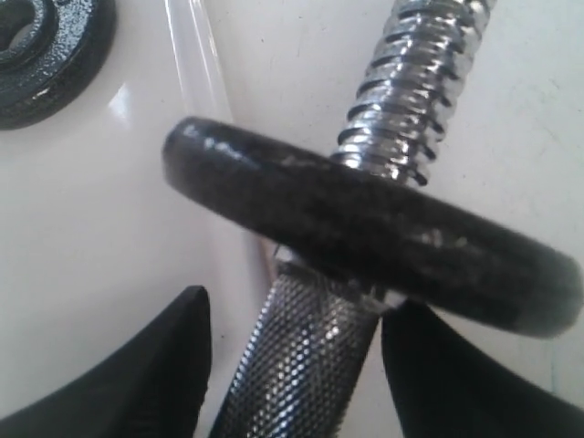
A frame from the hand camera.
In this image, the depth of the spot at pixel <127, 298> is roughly 17 centimetres.
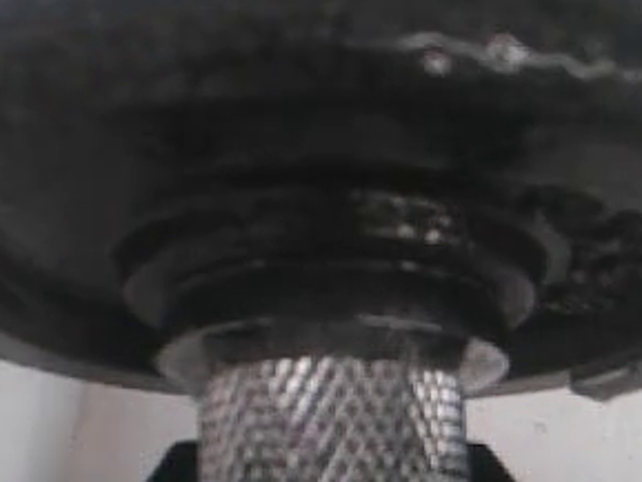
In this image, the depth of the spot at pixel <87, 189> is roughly 8 centimetres.
